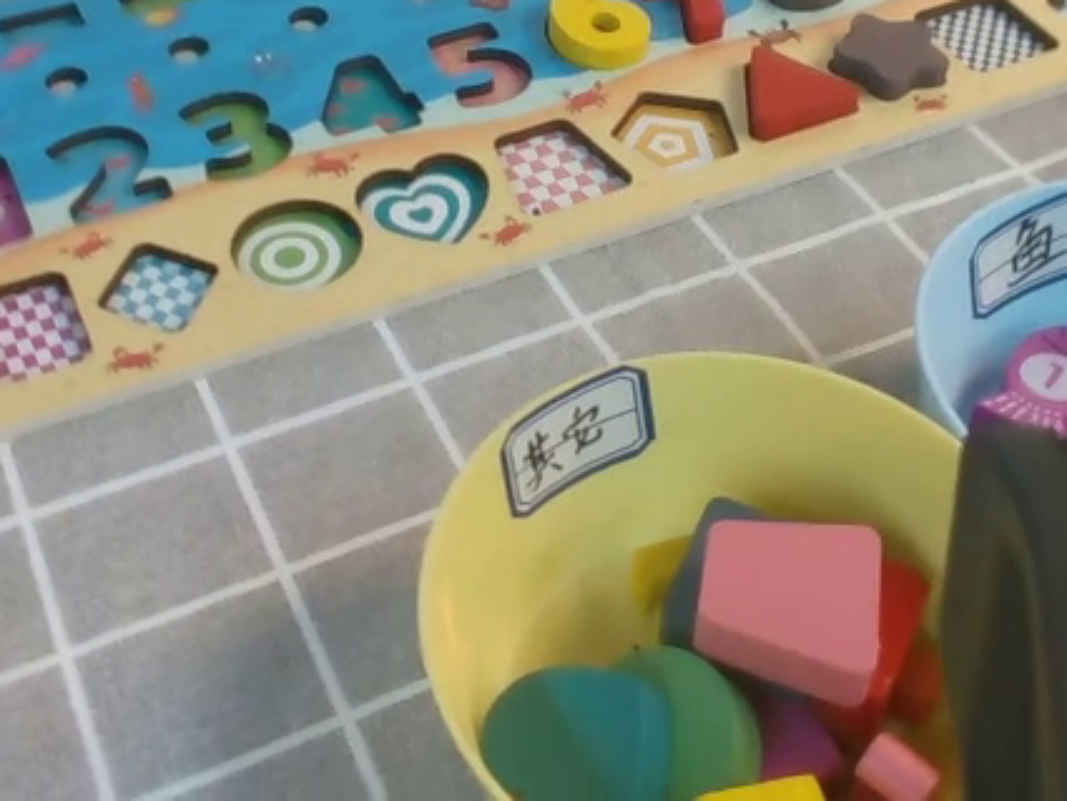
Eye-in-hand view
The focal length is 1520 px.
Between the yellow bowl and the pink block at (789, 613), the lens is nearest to the pink block.
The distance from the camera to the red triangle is 18 inches.
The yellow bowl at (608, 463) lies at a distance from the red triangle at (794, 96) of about 7 inches.
